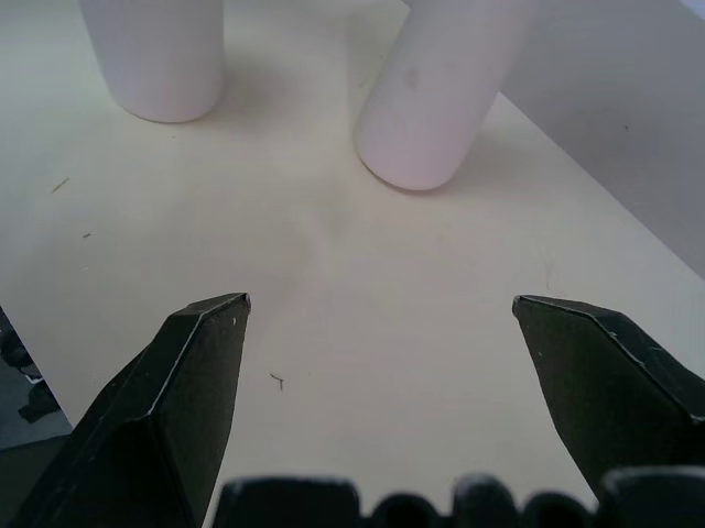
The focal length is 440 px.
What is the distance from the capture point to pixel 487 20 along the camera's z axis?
8.27 inches

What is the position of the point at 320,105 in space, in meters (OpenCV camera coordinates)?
(-0.021, -0.126, 0.343)

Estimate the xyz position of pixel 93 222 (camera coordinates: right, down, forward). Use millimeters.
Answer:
(-145, -23, 246)

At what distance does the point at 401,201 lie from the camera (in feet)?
1.05

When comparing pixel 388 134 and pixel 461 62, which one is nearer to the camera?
pixel 461 62

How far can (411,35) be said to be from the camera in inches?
9.34

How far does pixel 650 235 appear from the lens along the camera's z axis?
38.8 centimetres

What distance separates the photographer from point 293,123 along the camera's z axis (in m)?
0.33

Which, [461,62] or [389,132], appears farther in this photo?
[389,132]

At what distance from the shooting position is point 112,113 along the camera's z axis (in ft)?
0.94

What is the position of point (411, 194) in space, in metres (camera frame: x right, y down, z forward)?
(0.048, -0.052, 0.326)

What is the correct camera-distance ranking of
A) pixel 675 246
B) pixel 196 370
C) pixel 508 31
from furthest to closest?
pixel 675 246 → pixel 508 31 → pixel 196 370

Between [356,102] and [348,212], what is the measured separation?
0.11 m

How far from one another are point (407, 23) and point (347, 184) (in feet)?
0.36

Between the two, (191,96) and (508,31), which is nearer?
(508,31)

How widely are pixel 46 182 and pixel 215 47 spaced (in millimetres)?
129

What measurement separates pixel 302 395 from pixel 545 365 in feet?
0.54

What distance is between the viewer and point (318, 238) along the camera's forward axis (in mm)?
286

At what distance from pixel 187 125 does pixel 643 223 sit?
1.306 feet

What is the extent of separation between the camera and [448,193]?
337 millimetres

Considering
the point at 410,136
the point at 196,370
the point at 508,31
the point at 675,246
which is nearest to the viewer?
the point at 196,370

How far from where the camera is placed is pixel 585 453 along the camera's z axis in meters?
0.08

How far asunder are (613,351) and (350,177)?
26.3 cm
